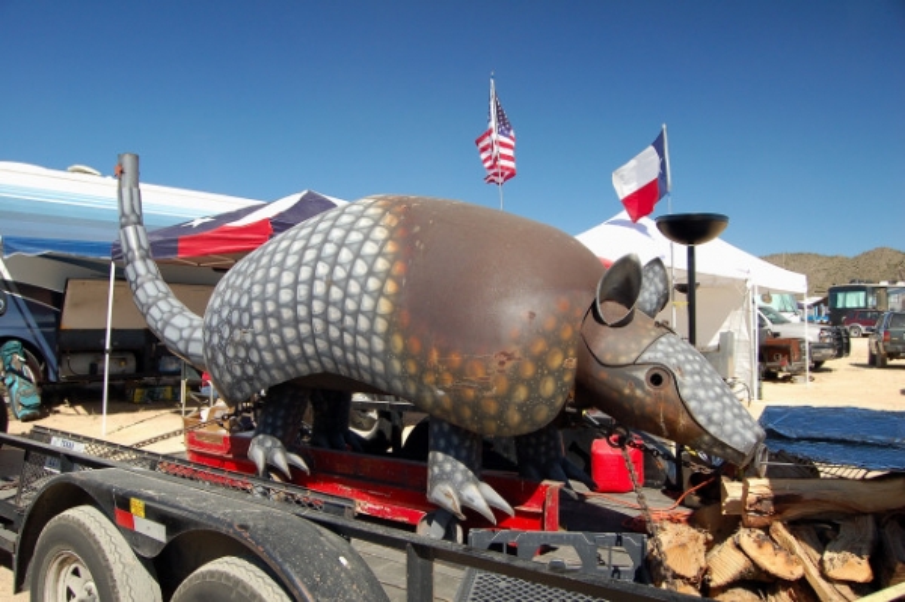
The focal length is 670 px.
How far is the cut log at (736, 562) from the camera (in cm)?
265.5
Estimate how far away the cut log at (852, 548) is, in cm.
251.6
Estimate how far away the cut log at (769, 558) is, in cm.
259.2
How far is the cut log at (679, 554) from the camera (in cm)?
274.0
